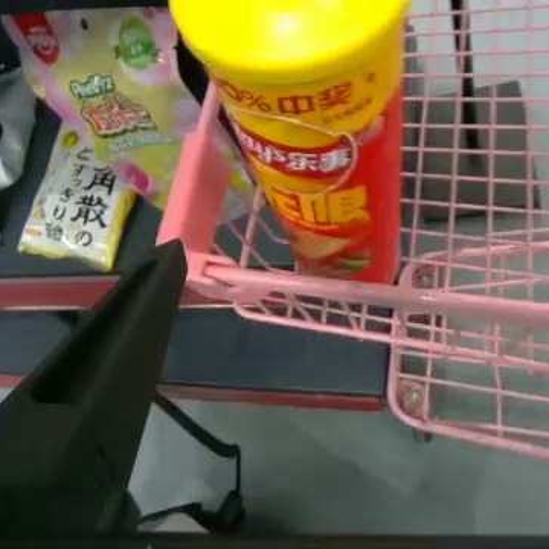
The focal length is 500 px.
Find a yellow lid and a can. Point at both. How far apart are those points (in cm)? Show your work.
Yellow lid: at (266, 40), depth ≈ 13.1 cm
Can: at (299, 55), depth ≈ 13.0 cm
Offset across the image ≈ 1.0 cm
Depth offset = 13.1 − 13.0 = 0.1 cm
Distance = √(offset across the image² + depth offset²) = √(1.0² + 0.1²) = 1.0 cm
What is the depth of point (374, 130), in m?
0.170
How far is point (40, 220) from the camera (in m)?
0.537
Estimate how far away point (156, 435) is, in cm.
100.5
